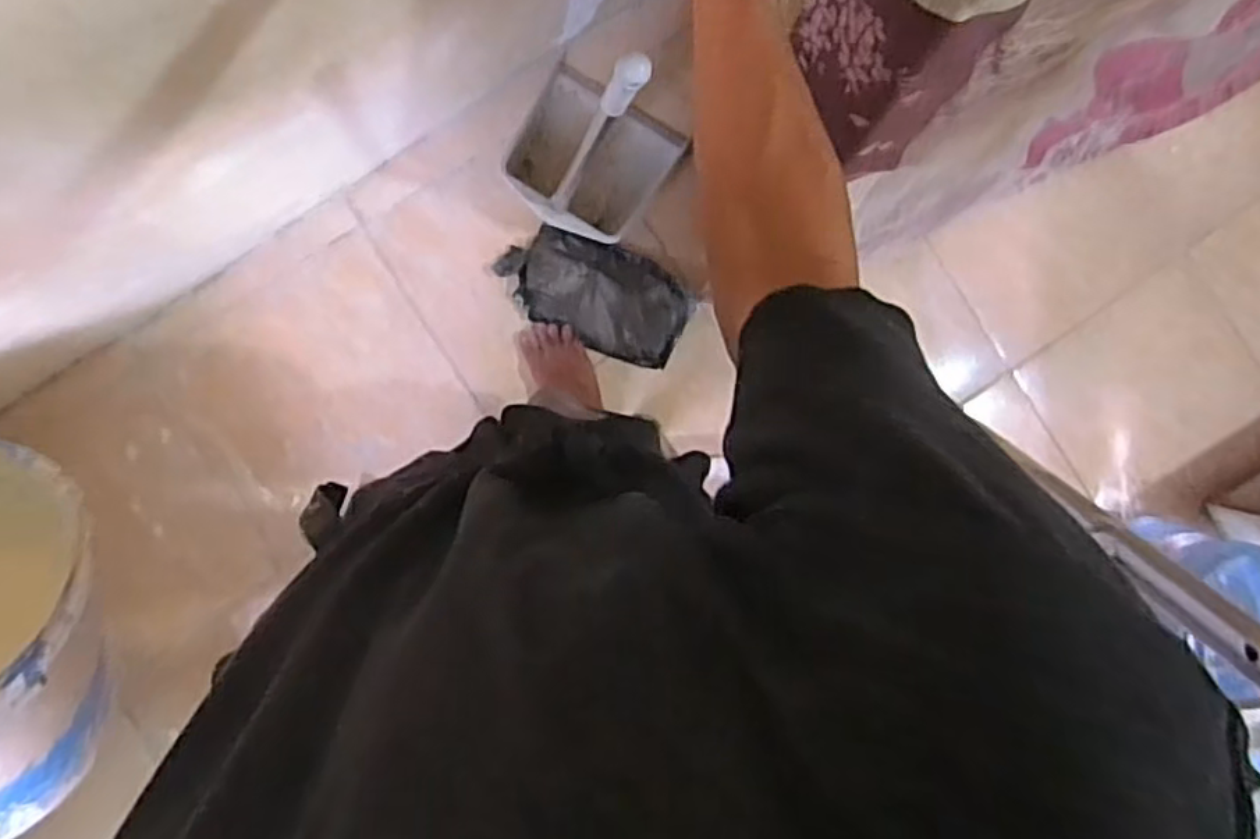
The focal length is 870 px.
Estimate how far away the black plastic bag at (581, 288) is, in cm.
142.7
